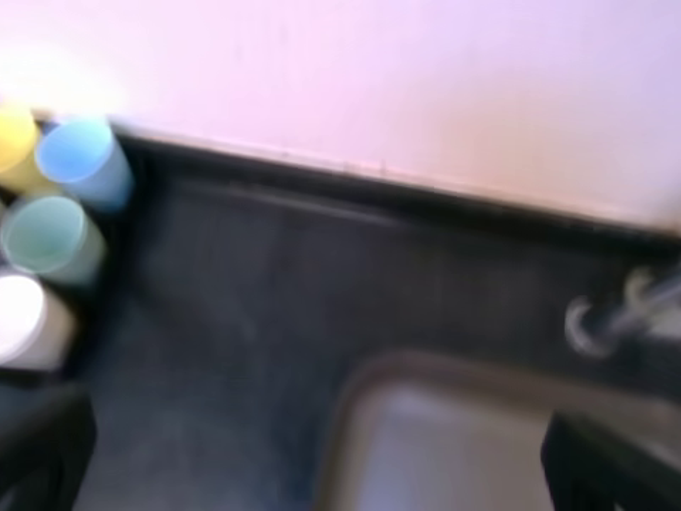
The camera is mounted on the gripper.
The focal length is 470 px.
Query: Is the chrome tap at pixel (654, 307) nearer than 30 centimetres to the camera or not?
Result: nope
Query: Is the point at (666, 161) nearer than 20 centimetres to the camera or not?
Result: nope
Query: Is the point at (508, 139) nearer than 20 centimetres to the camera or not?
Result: nope
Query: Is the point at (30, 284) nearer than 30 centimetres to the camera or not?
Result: nope
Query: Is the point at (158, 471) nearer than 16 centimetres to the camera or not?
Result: nope
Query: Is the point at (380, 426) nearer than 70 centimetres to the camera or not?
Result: yep
